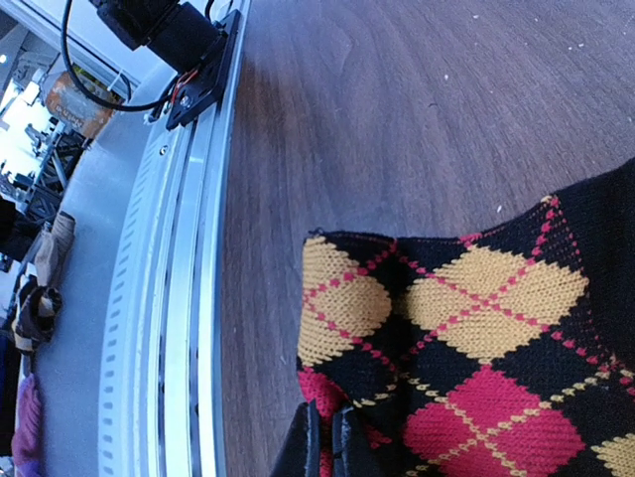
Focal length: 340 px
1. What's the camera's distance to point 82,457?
172 millimeters
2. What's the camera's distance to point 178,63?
287 millimeters
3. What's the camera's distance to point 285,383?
115 millimeters
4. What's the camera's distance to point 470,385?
73 millimeters
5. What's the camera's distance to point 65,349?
252 millimeters
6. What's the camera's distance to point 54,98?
468 millimeters
